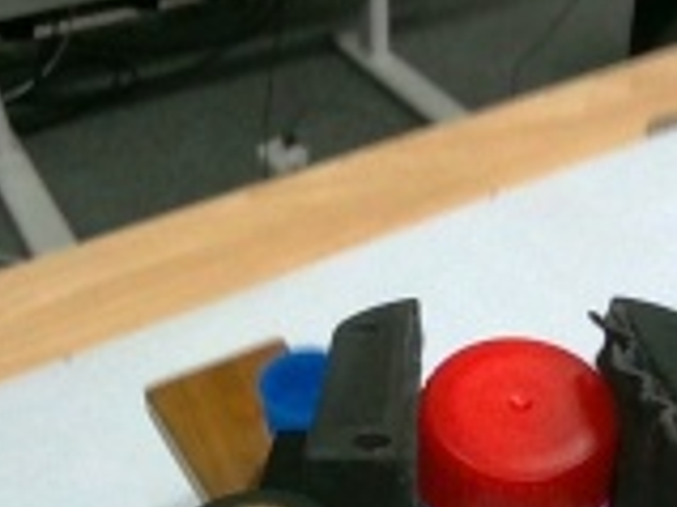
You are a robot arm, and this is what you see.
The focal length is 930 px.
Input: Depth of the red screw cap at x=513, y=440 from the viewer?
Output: around 8.3 cm
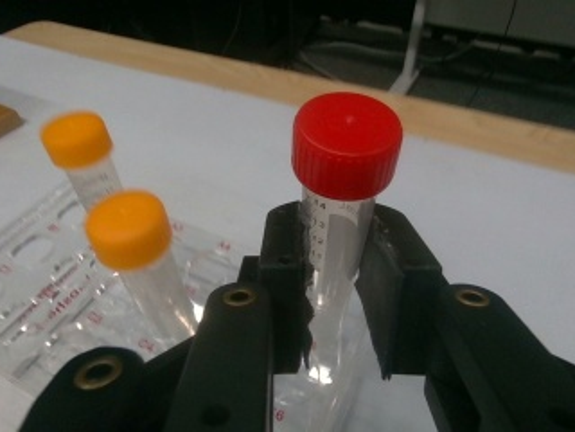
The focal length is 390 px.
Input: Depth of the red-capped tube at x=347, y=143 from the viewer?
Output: around 5.7 cm
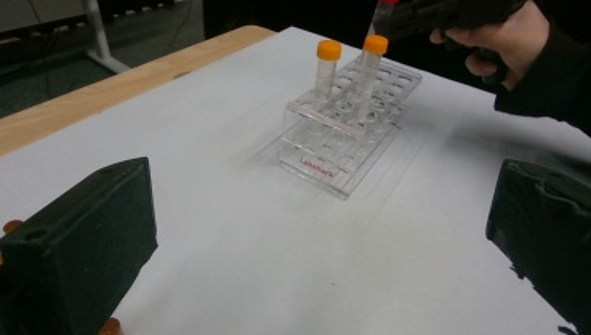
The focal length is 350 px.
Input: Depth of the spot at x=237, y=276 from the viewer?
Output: around 26.0 cm
